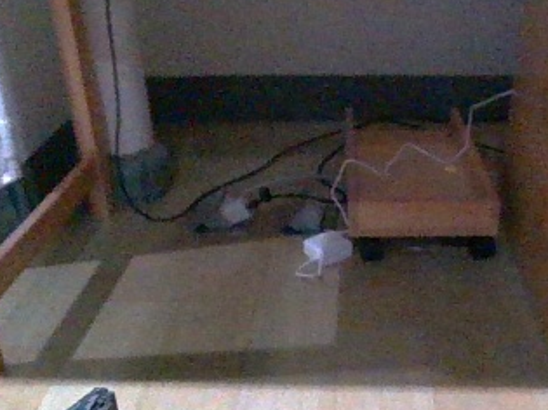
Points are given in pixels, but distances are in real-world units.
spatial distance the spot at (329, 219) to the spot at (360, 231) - 12 cm
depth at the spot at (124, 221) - 137 cm
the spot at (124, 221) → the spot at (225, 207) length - 19 cm
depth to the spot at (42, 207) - 115 cm
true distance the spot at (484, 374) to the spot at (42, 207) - 73 cm
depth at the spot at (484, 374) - 90 cm
